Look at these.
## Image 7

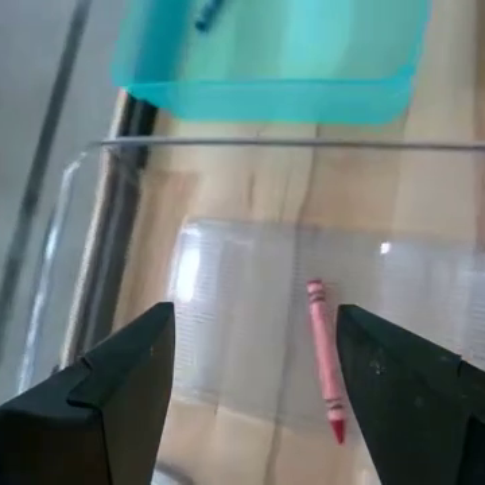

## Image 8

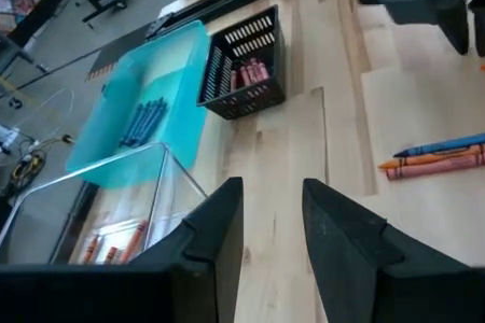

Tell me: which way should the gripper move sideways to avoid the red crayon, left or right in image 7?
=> left
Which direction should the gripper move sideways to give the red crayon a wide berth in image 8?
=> left
